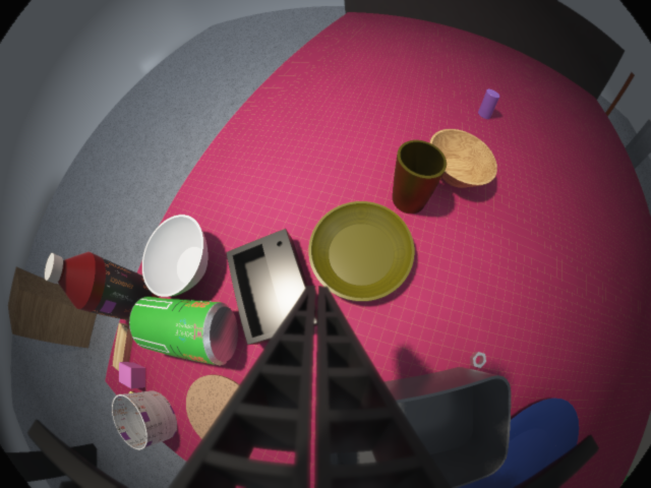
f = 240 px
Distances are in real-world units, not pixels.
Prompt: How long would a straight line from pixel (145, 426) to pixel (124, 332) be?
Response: ~15 cm.

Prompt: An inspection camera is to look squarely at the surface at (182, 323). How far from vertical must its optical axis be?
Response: ~10°.

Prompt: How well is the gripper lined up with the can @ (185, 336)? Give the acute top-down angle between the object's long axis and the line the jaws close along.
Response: ~2°.

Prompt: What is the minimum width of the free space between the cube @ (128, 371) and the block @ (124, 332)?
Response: ~1 cm.

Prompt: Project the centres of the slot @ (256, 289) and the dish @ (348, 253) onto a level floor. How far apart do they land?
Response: ~12 cm.

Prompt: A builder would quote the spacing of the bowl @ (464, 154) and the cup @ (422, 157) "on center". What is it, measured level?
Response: ~9 cm.

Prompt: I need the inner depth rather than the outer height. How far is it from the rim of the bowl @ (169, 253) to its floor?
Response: ~5 cm.

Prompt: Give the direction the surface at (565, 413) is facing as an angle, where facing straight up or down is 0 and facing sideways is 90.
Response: ~25°.

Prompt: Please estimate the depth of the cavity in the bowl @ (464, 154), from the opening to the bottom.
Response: ~4 cm.

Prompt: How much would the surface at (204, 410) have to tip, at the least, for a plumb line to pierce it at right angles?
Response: ~0°.

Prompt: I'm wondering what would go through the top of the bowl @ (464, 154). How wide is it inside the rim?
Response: ~9 cm.

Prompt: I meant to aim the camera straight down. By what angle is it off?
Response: ~23°.

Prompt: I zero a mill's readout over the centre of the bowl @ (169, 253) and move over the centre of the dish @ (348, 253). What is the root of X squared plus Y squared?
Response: ~22 cm.

